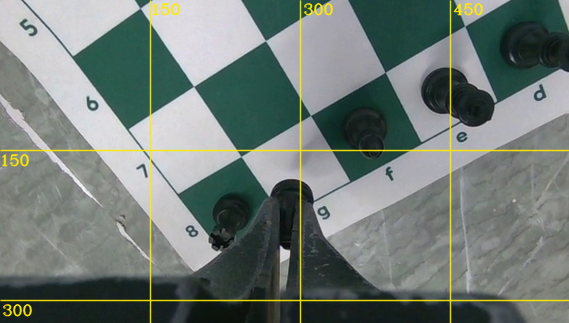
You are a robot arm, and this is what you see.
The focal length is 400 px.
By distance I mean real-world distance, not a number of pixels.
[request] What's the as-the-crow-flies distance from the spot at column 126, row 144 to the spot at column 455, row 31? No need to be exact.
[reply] Estimated: 15 cm.
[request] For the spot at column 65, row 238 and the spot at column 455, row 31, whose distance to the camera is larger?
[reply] the spot at column 65, row 238
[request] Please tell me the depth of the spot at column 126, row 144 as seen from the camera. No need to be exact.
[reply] Approximately 19 cm.
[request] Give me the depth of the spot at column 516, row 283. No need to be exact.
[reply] Estimated at 20 cm.
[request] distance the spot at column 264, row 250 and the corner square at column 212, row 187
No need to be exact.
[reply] The distance is about 10 cm.
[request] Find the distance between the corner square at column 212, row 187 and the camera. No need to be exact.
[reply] The camera is 19 cm from the corner square at column 212, row 187.
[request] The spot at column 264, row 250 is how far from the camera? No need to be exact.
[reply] Around 10 cm.
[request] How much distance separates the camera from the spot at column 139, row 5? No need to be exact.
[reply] Looks like 17 cm.
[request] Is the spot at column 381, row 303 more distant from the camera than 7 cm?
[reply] No
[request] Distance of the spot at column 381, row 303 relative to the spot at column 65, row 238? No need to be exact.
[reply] Roughly 21 cm.
